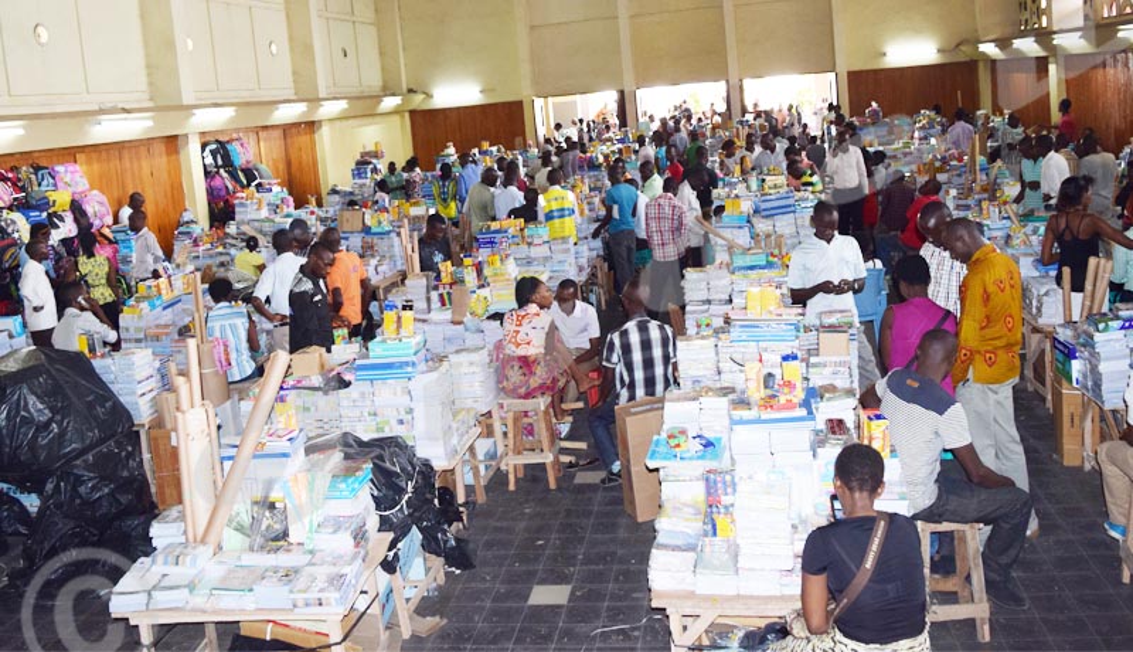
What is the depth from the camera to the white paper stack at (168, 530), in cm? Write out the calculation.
Edges: (173, 506), (182, 543)
Actual size parallel to the image plane ≈ 20.1 cm
Apparent size = √((182 − 173)² + (543 − 506)²) = 38 px
Focal length ≈ 1160 px
Depth = focal length × actual size / apparent size = 1160 × 20.1 / 38 = 613.6 cm
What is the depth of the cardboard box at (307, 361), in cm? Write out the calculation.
Edges: (289, 362), (330, 362)
Actual size parallel to the image plane ≈ 27.4 cm
Apparent size = 330 − 289 = 41 px
Depth = focal length × actual size / apparent size = 1160 × 27.4 / 41 = 775.2 cm
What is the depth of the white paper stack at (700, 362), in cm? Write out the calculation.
Edges: (697, 337), (697, 388)
Actual size parallel to the image plane ≈ 32.6 cm
Apparent size = 388 − 337 = 51 px
Depth = focal length × actual size / apparent size = 1160 × 32.6 / 51 = 741.5 cm
